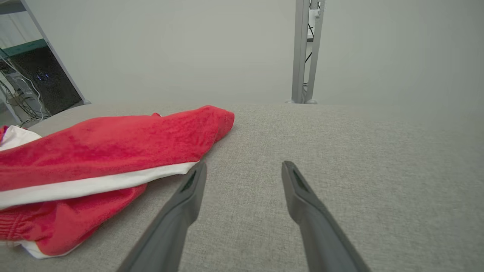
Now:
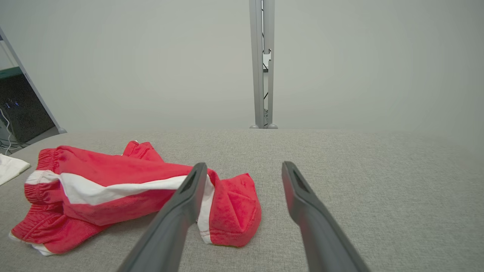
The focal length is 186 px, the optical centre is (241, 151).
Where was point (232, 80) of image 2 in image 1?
[268, 45]
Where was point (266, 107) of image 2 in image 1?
[306, 80]
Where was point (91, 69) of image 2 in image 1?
[112, 34]
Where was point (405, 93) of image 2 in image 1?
out of view
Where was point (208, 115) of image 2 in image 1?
[237, 87]
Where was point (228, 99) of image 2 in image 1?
[261, 69]
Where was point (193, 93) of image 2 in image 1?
[221, 61]
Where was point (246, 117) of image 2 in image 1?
[281, 91]
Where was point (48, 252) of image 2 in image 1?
[45, 255]
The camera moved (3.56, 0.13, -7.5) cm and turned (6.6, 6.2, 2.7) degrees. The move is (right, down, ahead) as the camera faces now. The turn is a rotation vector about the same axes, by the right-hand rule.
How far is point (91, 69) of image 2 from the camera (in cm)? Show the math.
In image 1: (112, 34)
Lens distortion: small
Corrected for the turn = (112, 34) rotated by (-6.6, -6.2, -2.7) degrees = (84, 60)
Disparity in y = 60 - 69 = -9 px, too small to triangulate
Depth by eye ~ 70.8 cm
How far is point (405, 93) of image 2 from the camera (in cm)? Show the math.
In image 1: out of view, so can't triangulate
Depth by eye ~ 58.7 cm
